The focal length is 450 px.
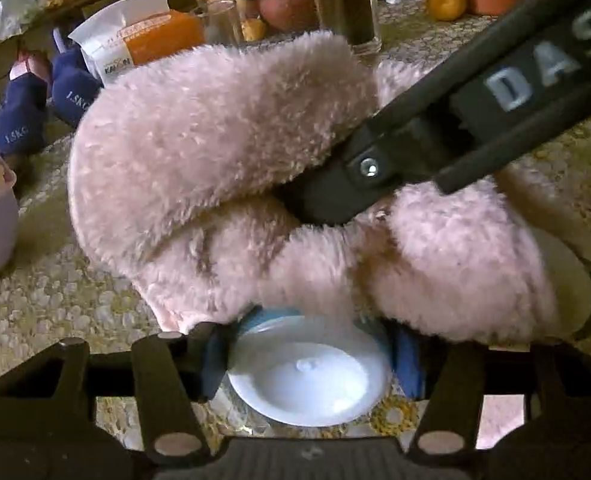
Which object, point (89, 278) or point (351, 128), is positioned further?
point (89, 278)

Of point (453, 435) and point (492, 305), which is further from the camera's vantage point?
point (492, 305)

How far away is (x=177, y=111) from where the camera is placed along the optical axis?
9.7cm

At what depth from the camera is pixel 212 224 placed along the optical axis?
0.108 m

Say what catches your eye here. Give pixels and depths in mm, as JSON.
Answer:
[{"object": "cloth", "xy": [207, 165], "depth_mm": 99}, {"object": "white bottle", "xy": [309, 381], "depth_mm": 118}]

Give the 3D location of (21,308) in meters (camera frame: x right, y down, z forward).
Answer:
(-0.195, 0.053, 0.276)

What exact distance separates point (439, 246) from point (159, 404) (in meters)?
0.072

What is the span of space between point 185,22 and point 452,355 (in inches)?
20.12

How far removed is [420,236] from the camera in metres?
0.106

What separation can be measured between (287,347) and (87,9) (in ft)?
5.621

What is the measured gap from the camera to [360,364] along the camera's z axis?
112 millimetres

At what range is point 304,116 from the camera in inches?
3.98

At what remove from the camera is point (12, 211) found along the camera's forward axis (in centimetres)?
30.3

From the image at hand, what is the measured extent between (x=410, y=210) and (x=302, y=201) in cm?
2.7

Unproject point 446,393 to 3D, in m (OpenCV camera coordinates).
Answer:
(0.027, 0.028, 0.074)

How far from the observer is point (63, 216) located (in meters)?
0.346

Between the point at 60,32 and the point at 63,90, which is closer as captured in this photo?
the point at 63,90

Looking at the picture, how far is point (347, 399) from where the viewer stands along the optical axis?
0.386 feet
